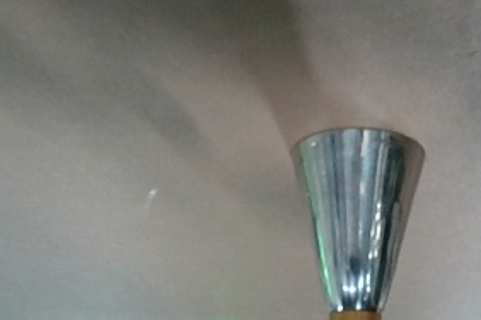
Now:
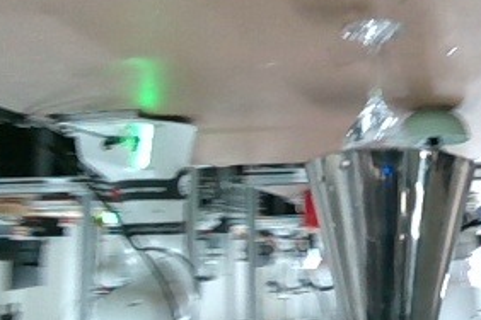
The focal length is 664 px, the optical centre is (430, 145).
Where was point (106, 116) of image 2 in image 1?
out of view
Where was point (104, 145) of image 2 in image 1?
out of view
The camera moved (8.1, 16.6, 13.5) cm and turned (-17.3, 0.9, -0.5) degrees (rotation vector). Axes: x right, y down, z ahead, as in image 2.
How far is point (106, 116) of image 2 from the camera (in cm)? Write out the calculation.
Match in image 1: out of view, so can't triangulate
Depth by eye ≈ 113.1 cm
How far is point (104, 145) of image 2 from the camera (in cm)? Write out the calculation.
Match in image 1: out of view, so can't triangulate
Depth by eye ≈ 116.7 cm
